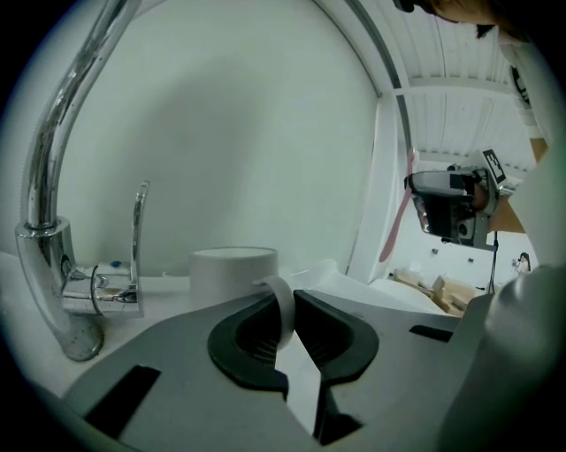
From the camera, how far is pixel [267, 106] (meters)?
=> 0.292 meters.
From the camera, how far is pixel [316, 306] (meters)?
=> 0.076 meters.
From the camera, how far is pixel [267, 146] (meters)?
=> 0.328 meters.
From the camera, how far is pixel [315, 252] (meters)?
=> 0.582 meters.
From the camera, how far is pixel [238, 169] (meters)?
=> 0.294 meters.
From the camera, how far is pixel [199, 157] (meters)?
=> 0.232 meters.
